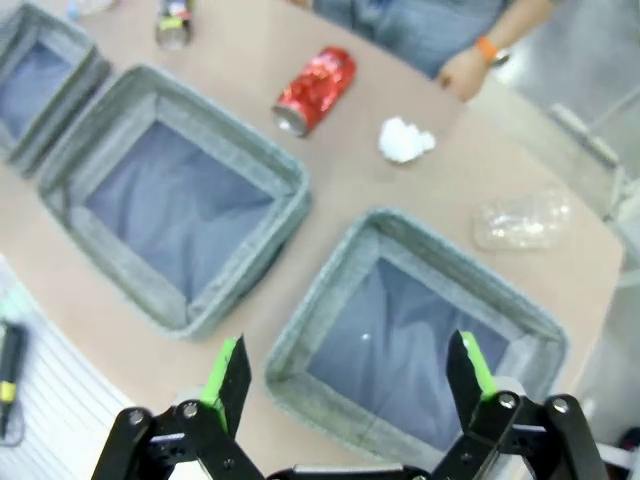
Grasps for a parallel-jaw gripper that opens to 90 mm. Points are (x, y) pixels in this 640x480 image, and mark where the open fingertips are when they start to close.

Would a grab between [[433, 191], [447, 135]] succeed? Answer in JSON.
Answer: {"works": false, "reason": "misses"}

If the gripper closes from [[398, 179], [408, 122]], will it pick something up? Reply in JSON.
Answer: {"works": true}

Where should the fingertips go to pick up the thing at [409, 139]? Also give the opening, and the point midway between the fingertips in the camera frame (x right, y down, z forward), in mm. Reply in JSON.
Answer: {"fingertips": [[373, 129], [426, 161]], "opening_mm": 79, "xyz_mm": [105, -132, 450]}

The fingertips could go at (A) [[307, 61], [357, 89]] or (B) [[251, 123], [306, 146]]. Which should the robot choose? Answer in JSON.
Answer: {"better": "A", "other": "misses"}

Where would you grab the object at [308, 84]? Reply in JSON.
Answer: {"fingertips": [[292, 78], [340, 105]]}

